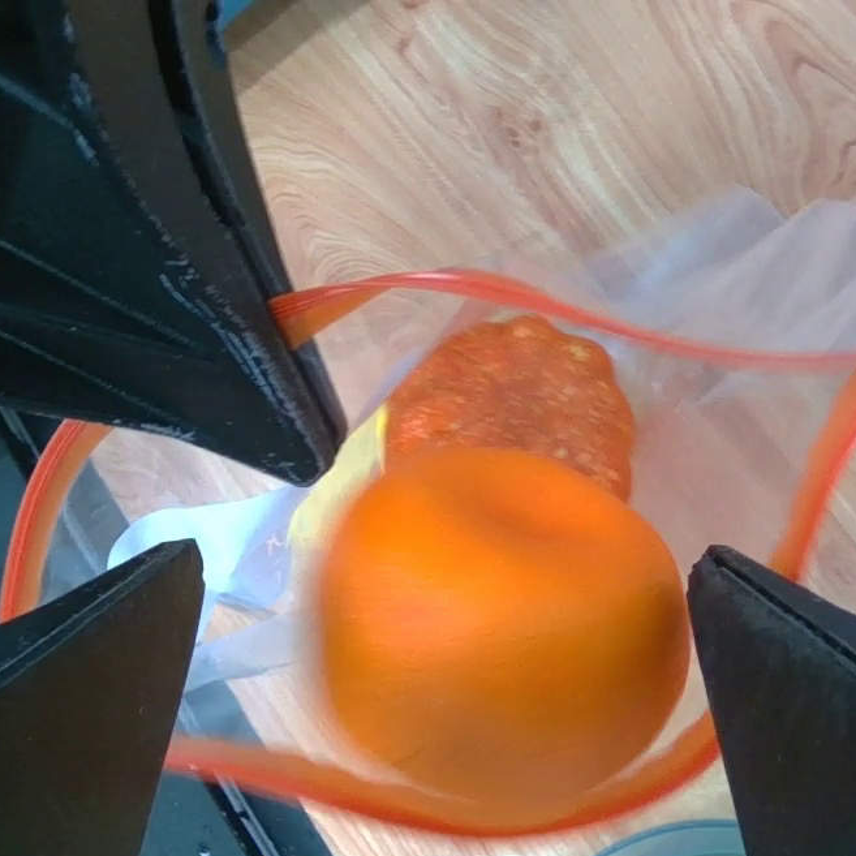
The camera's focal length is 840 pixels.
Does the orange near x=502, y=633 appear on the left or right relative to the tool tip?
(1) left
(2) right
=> 2
